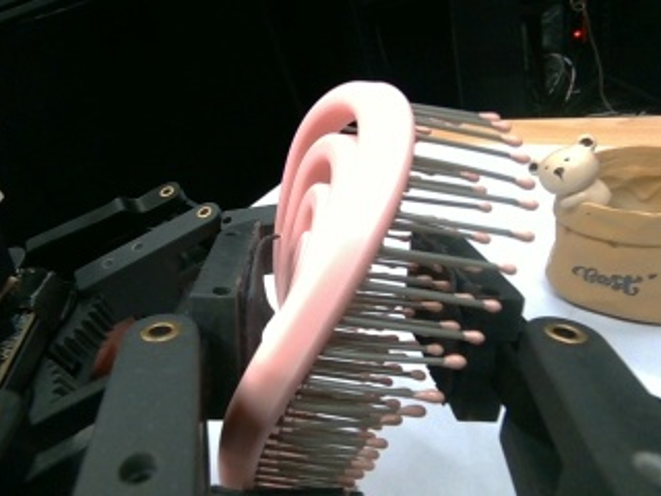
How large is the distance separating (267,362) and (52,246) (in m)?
0.110

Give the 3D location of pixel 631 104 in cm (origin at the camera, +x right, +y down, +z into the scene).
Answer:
(106.9, -51.3, 166.7)

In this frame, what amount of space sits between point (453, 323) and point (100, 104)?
3.879ft

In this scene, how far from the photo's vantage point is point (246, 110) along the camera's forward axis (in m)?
1.345

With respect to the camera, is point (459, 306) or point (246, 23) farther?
point (246, 23)

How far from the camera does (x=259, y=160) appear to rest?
1.416 m

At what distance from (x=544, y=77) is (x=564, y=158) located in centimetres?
184.0

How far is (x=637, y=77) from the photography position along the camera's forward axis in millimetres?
1604

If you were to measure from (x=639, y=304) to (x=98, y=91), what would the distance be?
1.142 m

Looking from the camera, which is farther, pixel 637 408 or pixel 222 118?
pixel 222 118

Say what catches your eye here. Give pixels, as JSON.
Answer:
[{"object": "brush", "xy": [329, 207]}]

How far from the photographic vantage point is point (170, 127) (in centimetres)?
118.7

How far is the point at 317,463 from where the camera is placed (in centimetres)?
8.7

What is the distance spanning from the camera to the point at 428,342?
86 mm

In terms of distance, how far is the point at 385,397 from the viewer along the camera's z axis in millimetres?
87

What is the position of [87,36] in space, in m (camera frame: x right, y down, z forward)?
(-0.559, -0.488, 0.992)

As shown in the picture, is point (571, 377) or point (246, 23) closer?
point (571, 377)

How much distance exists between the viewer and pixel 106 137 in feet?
3.524
